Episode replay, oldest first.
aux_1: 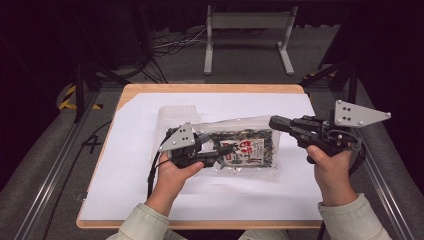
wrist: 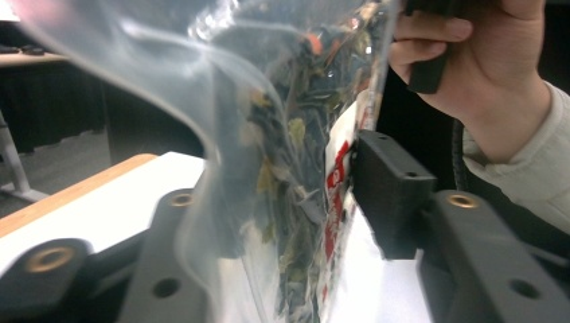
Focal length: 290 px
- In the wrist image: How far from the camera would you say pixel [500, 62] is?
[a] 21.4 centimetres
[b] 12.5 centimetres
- [a] 21.4 centimetres
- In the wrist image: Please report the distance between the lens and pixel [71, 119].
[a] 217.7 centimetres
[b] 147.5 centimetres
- [a] 217.7 centimetres
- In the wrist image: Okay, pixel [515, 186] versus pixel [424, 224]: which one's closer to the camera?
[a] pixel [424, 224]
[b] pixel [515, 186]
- [a] pixel [424, 224]
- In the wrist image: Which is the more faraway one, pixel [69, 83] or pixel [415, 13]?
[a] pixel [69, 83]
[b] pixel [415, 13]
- [a] pixel [69, 83]
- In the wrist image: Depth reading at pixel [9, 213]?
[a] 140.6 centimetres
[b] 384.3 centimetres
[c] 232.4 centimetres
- [a] 140.6 centimetres
